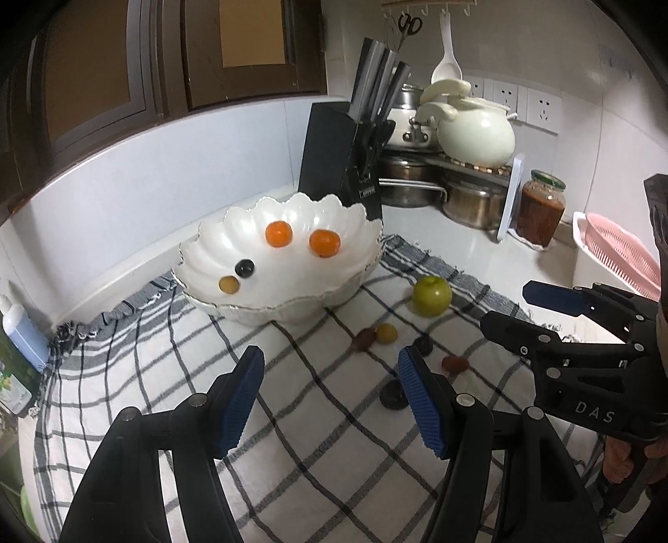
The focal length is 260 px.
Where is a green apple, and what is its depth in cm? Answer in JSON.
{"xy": [432, 293], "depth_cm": 26.9}
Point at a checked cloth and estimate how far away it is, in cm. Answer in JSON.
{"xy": [323, 464], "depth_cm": 17.2}
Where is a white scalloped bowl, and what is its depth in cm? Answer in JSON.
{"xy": [293, 283], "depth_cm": 34.5}
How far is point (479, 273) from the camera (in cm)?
35.0
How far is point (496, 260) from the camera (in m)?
0.375
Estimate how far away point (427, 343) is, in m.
0.249
